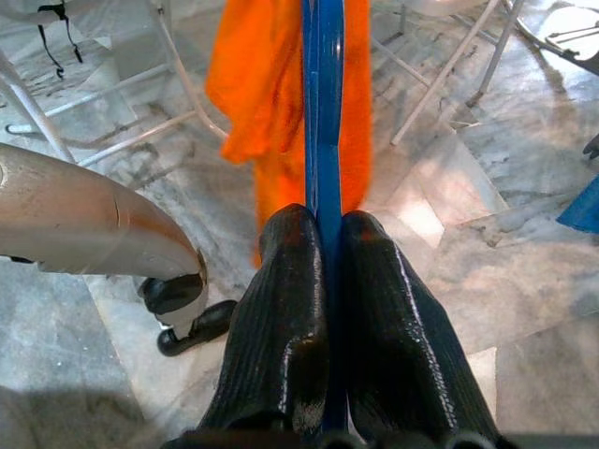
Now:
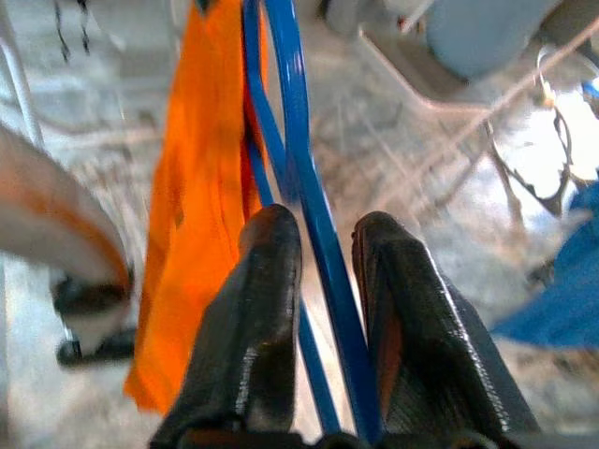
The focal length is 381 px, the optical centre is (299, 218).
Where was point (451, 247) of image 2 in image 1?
[495, 143]
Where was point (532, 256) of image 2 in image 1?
[585, 128]
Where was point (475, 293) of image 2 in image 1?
[532, 183]
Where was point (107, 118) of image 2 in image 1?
[120, 120]
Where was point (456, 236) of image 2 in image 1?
[496, 130]
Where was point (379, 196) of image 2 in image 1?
[405, 115]
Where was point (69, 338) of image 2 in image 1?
[164, 328]
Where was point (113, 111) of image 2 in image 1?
[124, 112]
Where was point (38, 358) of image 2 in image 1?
[144, 353]
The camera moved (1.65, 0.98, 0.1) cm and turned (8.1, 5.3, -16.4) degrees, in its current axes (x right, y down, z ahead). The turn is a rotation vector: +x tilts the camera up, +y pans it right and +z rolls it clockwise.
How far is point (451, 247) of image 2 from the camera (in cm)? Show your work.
Match in image 1: (495, 143)
Lens distortion: small
Without the rotation = (495, 143) rotated by (-8.1, -5.3, 16.4) degrees = (456, 249)
Disparity in x = 456 - 451 = 5 px, too small to triangulate
Estimated depth ≈ 118.0 cm
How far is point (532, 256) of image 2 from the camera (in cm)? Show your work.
Match in image 1: (585, 128)
Lens distortion: small
Without the rotation = (585, 128) rotated by (-8.1, -5.3, 16.4) degrees = (537, 260)
Disparity in x = 537 - 532 = 5 px, too small to triangulate
Estimated depth ≈ 125.0 cm
